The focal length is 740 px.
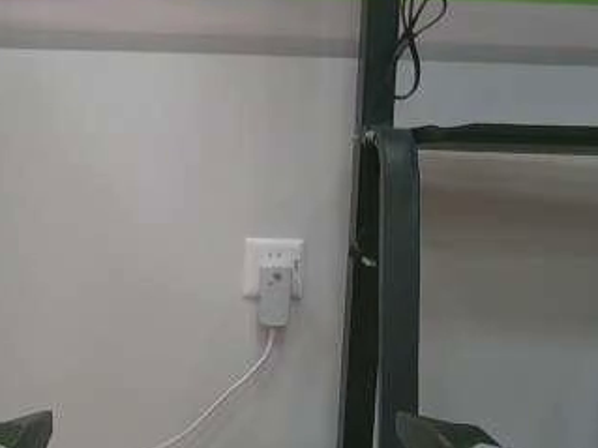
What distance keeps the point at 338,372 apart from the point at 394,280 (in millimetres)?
317

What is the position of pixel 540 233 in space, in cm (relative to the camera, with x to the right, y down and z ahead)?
(34.9, 1.6, 113.2)

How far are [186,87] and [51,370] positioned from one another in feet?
1.456

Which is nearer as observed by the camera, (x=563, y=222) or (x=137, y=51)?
(x=137, y=51)

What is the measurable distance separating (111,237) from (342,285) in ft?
1.110

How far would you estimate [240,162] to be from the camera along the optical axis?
1031 mm

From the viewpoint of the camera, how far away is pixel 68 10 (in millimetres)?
965

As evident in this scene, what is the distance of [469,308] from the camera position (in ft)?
3.680

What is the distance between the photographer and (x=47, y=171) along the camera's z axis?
97.8cm

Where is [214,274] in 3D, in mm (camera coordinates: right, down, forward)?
(-121, 73, 1038)

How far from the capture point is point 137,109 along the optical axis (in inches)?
39.21

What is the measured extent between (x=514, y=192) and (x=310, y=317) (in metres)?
0.348

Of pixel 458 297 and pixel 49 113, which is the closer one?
pixel 49 113

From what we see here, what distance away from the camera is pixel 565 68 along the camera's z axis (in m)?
1.113

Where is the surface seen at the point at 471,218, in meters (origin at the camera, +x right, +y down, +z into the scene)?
(0.246, -0.006, 1.110)

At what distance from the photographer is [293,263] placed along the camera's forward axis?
3.450ft

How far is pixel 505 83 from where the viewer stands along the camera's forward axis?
43.22 inches

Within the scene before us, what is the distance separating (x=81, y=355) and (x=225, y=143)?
1.196 feet

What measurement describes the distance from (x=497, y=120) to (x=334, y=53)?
0.835ft

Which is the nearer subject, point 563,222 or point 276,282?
point 276,282

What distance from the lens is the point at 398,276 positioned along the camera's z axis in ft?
2.671
